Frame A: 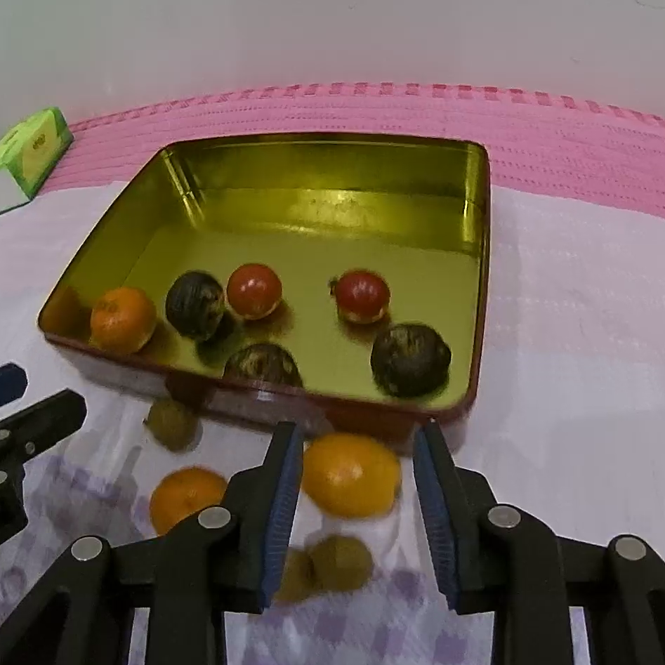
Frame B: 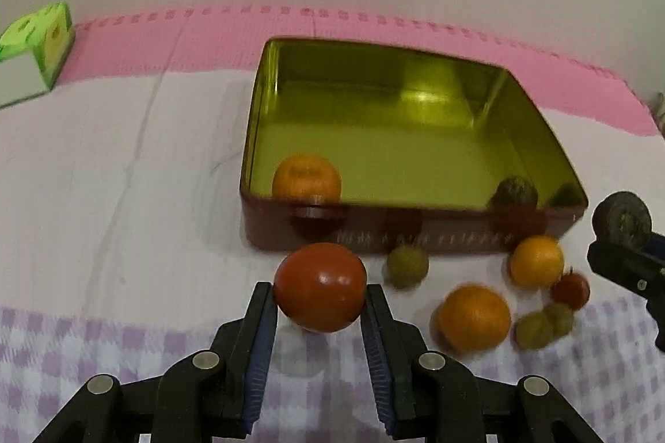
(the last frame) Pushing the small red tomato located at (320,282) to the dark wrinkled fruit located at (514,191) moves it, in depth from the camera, farther
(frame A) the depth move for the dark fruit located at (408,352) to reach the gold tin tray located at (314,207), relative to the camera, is farther
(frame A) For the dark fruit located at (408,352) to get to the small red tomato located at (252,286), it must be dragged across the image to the left.
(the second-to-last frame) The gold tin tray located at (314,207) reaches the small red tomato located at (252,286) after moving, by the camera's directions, 1.0 in to the left, 2.4 in down and 2.6 in back.
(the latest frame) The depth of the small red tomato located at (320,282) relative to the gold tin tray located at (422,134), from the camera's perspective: closer.
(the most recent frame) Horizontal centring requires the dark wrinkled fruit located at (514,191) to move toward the left.
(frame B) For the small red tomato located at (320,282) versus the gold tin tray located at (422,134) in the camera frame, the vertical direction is down.
